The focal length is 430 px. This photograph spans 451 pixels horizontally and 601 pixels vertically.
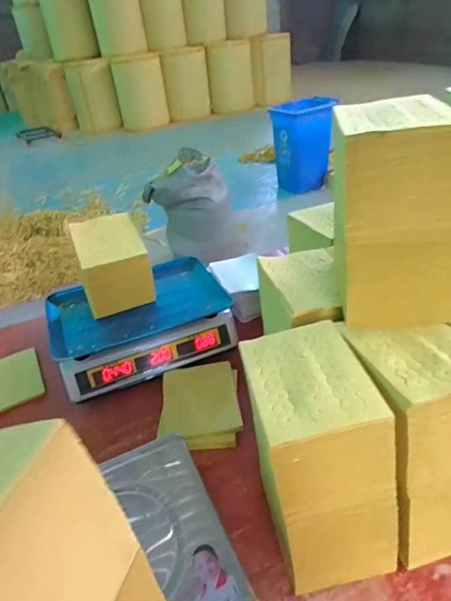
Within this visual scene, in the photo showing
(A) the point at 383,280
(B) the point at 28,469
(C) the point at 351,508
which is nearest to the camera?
(B) the point at 28,469

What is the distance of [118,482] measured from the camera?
0.48m

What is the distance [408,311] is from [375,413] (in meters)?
0.14

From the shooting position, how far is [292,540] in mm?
446

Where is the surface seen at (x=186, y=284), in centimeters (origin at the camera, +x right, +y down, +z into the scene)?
(-8.0, -3.2, 86.9)

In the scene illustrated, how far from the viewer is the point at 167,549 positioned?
16.80 inches

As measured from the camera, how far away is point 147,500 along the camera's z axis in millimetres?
470

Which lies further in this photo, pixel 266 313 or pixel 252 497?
pixel 266 313

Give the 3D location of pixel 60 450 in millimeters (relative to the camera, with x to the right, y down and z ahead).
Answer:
(-105, 95, 272)

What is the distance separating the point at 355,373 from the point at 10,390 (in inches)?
26.38

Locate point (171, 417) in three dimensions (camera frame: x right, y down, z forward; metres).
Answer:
(-0.086, 0.187, 0.688)

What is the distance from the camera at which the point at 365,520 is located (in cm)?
44.9

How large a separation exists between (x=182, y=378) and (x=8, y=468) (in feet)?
1.60

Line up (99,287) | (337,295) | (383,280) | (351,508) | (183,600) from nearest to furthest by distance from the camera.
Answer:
(183,600) → (351,508) → (383,280) → (337,295) → (99,287)

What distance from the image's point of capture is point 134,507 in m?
0.45

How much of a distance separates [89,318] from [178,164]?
1.97 metres

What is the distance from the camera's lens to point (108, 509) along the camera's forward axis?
29.3 cm

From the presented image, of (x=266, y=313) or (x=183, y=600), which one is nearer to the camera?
(x=183, y=600)

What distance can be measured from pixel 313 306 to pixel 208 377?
255 millimetres

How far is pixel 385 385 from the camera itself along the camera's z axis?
0.42 meters

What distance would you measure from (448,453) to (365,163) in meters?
0.30

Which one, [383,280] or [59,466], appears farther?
[383,280]

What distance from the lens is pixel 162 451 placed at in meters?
0.53
